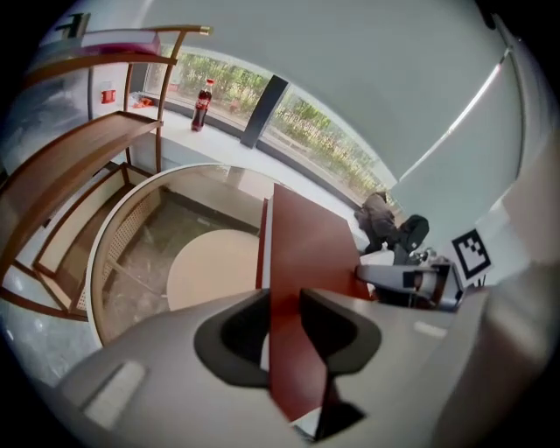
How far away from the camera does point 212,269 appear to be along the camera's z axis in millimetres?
383

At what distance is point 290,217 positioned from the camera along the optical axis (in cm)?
15.4

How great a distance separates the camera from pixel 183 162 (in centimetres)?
42.7

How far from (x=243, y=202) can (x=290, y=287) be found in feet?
1.28

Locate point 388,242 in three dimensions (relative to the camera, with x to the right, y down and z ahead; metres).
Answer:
(0.739, 0.133, 0.793)

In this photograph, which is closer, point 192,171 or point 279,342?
point 279,342

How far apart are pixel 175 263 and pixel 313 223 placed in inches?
16.75

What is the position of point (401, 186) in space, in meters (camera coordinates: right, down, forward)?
(0.750, -0.240, 0.665)

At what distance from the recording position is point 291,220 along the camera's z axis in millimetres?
152

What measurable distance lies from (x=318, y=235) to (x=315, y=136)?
0.75 m

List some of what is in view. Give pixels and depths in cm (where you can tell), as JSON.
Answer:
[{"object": "book", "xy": [306, 253], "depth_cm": 14.1}, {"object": "cola bottle", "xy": [202, 105]}]

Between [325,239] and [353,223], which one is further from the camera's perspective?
[353,223]

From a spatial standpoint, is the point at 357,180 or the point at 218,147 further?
the point at 357,180

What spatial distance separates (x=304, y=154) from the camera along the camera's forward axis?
76.0 centimetres

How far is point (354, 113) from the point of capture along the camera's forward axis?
42.9cm

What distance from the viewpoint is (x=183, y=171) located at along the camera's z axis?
0.842 ft

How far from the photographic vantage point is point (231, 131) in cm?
59.3

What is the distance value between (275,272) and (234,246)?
400mm
